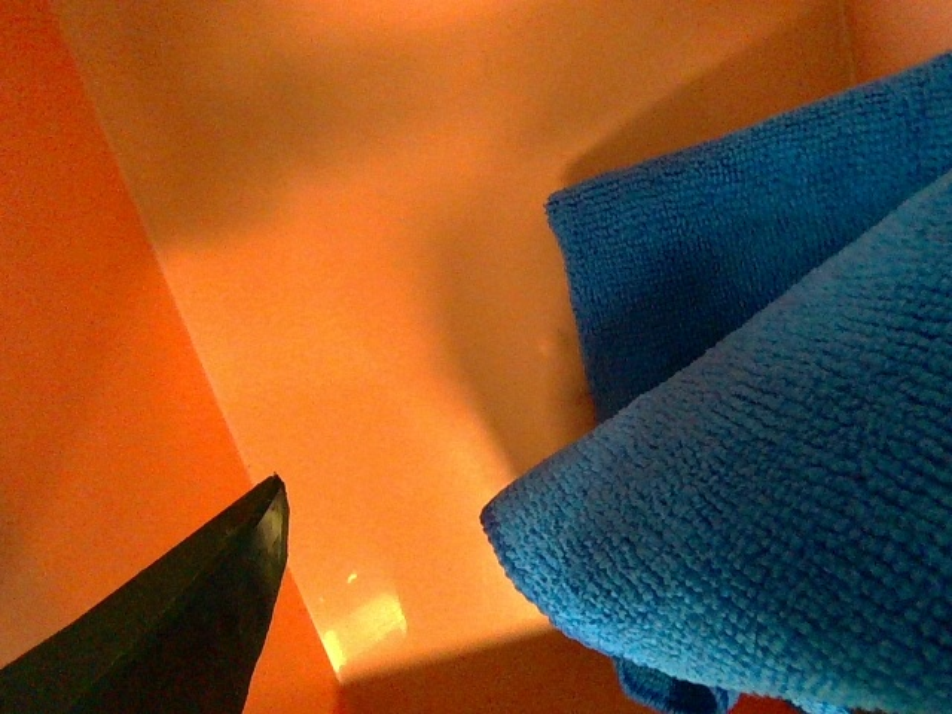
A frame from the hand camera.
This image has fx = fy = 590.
Operator: fingertips—the towel at (772,446) distance in centimetres? Just the number.
Robot: 4.0
Operator: Give the horizontal offset in the image from the fingertips to the bin at (374,298). In centimetres, please.
Robot: left by 4.1
Operator: Distance the end effector must still advance to draw level with the bin at (374,298) in centimetres? Just the number.
Robot: 9.7
